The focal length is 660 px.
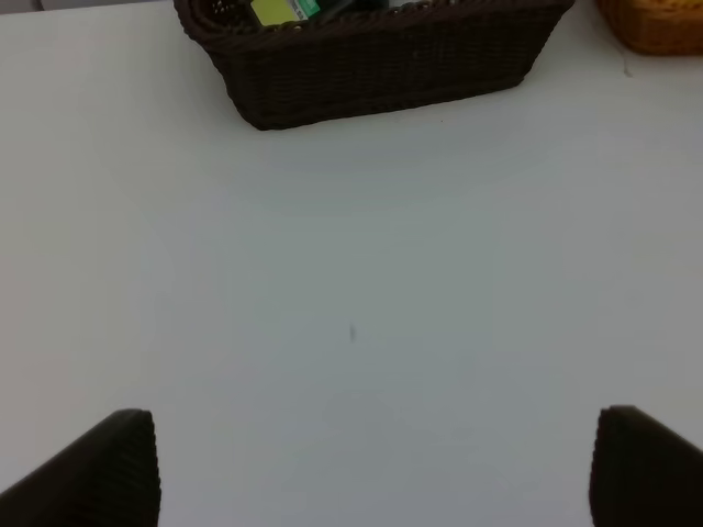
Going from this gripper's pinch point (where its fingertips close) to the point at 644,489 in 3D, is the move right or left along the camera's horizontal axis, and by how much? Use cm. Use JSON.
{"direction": "right", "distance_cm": 4.0}

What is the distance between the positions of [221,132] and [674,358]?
363mm

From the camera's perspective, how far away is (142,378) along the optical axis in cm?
40.2

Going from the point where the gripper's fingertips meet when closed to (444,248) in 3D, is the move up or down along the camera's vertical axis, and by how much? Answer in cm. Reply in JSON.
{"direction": "up", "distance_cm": 4.3}

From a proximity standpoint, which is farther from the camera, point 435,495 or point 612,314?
point 612,314

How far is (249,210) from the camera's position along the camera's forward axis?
482 mm

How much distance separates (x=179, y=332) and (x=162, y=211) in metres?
0.104

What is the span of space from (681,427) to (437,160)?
249 millimetres

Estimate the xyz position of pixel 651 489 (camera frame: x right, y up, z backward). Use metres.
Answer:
(0.044, -0.033, -0.100)

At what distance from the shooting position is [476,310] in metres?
0.432

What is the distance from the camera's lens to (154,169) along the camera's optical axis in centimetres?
50.4

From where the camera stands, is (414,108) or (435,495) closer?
(435,495)

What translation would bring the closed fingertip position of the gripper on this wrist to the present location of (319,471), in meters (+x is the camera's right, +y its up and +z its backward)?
(-0.025, -0.082, -0.244)

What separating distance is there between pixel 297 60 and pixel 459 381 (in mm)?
244

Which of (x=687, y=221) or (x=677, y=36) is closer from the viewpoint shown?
(x=687, y=221)

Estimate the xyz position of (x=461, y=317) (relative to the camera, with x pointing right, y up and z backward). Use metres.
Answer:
(0.067, -0.032, -0.428)

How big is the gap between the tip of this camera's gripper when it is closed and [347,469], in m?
0.258

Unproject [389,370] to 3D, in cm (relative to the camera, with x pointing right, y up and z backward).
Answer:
(1.9, -6.3, -40.5)

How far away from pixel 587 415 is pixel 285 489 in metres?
0.177

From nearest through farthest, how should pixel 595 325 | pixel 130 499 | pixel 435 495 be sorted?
pixel 130 499 → pixel 435 495 → pixel 595 325

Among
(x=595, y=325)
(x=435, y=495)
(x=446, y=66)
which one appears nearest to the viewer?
(x=435, y=495)

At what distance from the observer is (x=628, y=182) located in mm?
500

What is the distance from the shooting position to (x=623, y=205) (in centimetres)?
48.6

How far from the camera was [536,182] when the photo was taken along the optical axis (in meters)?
0.500

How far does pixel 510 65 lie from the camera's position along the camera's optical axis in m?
0.528

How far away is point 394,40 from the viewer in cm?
47.0

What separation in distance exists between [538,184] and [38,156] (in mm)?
378
